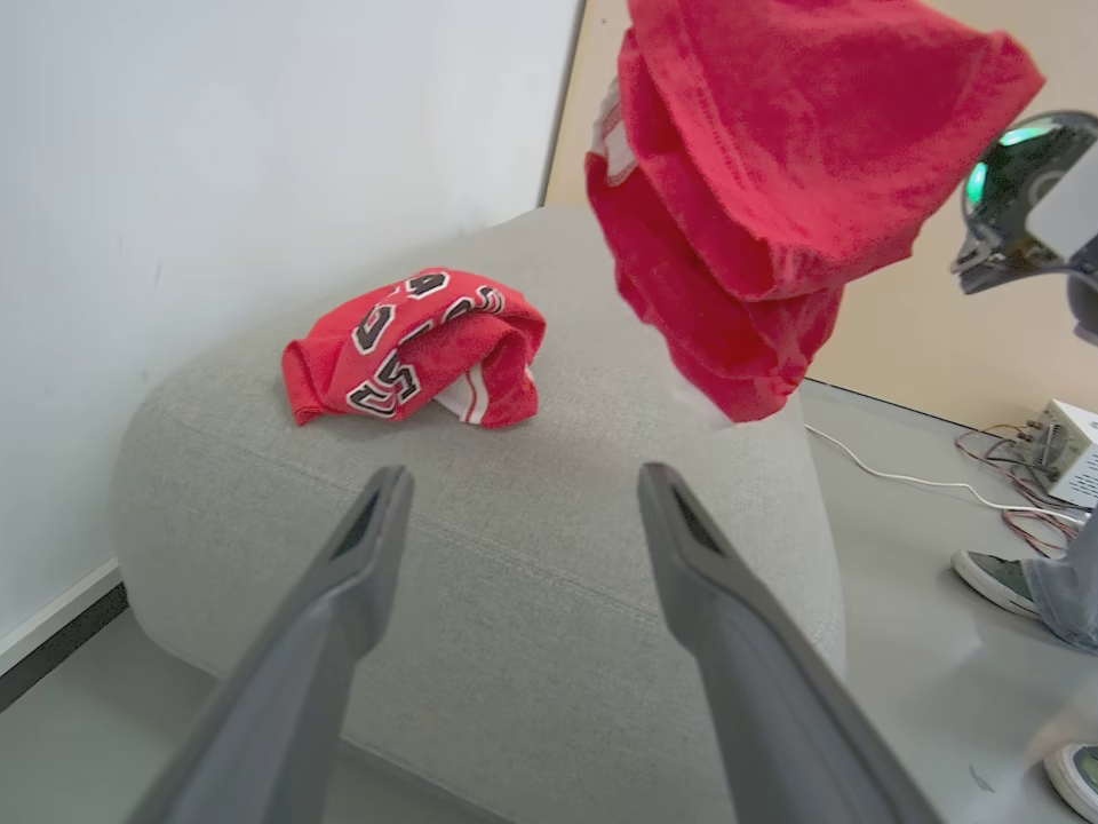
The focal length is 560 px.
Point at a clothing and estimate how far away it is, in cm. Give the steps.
Location: (437, 335)
Edge pixels: (413, 412), (414, 276)
Size in pixels = sqrt((414 - 413)**2 + (412 - 276)**2) = 136 px
Physical size ~ 9.2 cm
Distance from the camera = focal length * physical size / size in pixels = 560 * 9.2 / 136 = 37.9 cm
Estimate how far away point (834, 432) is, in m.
1.347
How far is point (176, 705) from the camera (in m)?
0.541
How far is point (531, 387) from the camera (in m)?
0.410
